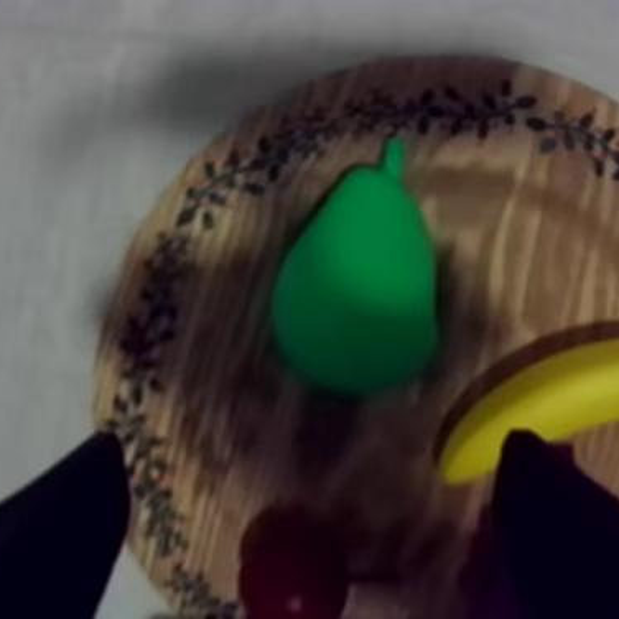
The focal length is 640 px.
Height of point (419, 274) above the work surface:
4.6cm
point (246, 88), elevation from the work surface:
0.0cm
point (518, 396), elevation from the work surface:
3.3cm
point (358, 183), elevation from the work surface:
3.5cm
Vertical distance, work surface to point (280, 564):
3.8cm
